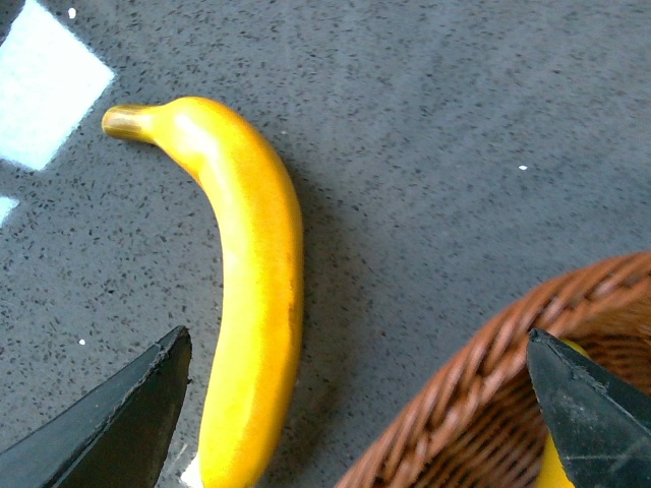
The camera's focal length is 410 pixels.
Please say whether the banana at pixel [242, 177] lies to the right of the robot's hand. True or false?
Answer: false
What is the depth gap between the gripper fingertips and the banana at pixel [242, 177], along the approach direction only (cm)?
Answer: 8.1 centimeters
